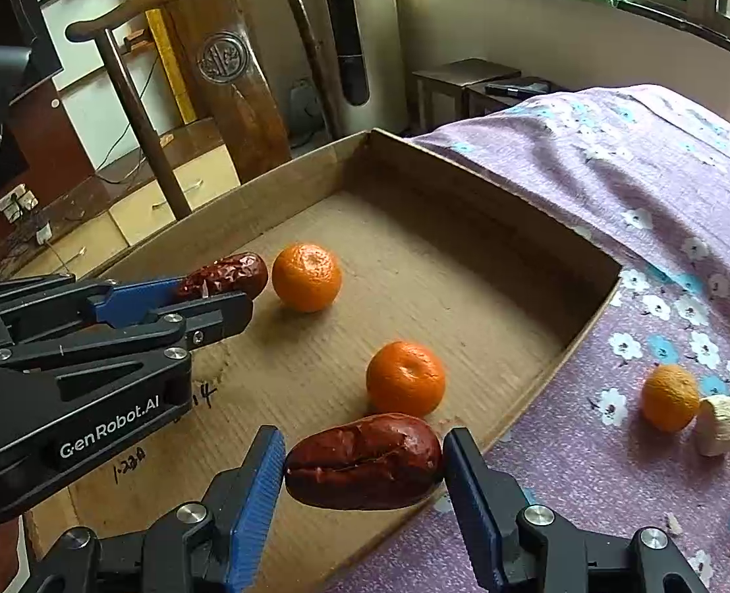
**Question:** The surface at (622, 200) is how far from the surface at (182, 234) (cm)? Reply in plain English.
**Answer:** About 33.2 cm.

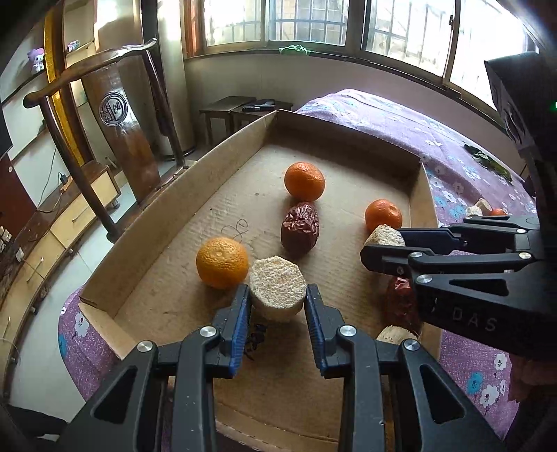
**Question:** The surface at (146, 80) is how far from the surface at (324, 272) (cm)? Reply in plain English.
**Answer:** About 183.6 cm.

